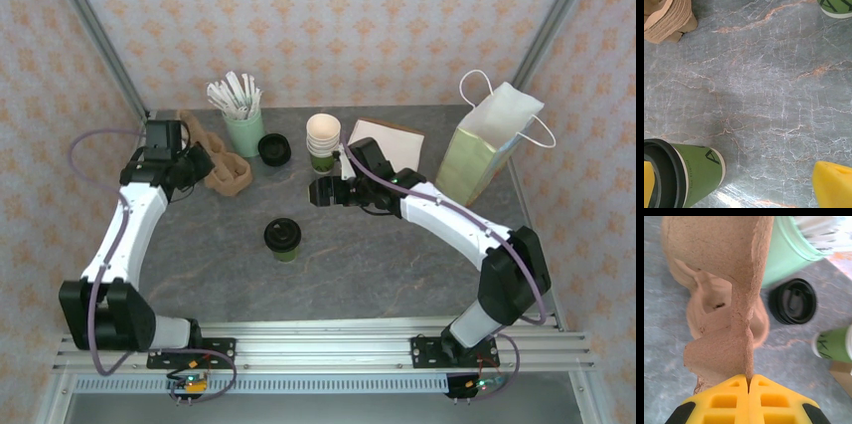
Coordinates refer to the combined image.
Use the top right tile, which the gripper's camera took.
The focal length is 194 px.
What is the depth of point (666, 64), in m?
0.368
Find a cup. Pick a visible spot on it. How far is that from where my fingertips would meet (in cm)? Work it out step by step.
Where the fingertips would meet: pixel (732, 170), depth ≈ 9.3 cm
Cup: pixel (678, 173), depth ≈ 17.9 cm
Forward = object depth - fingertip depth = 17.9 - 9.3 = 8.6 cm
Right of the fingertips ≈ -5.0 cm
Down from the fingertips ≈ 3.6 cm
Straight-line distance = √(forward² + right² + down²) = √(8.6² + (-5.0)² + 3.6²) = 10.6 cm
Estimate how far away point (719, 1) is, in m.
0.333
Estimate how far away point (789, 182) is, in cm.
23.4
